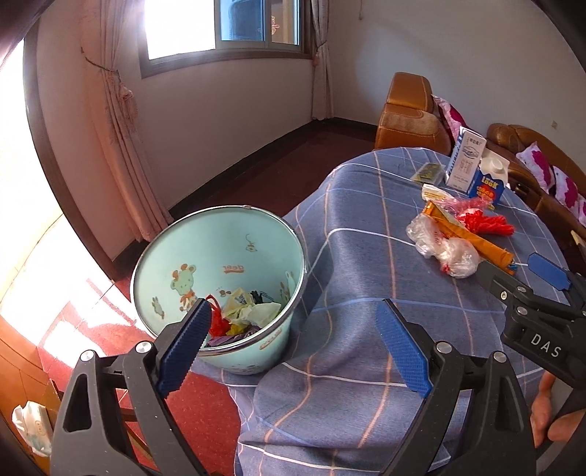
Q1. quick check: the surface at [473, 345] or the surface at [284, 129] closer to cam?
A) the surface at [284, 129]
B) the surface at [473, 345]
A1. B

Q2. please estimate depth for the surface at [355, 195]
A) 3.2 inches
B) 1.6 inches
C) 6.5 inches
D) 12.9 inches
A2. D

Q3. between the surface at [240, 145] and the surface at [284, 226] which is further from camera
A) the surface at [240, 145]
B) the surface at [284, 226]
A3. A

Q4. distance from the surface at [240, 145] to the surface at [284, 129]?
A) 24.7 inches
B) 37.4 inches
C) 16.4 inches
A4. A

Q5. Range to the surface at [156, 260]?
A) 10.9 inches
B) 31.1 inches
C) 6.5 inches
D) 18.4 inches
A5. A

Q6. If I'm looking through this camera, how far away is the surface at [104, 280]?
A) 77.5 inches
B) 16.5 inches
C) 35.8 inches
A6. C

